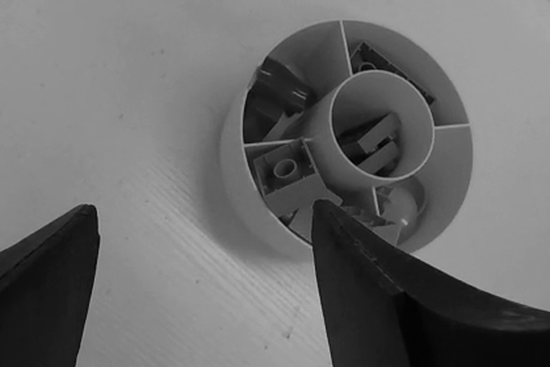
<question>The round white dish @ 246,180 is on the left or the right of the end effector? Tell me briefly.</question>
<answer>Looks like right.</answer>
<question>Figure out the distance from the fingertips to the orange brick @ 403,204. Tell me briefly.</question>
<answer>About 220 millimetres straight-line.</answer>
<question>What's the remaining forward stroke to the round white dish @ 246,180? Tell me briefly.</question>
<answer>95 millimetres ahead.</answer>
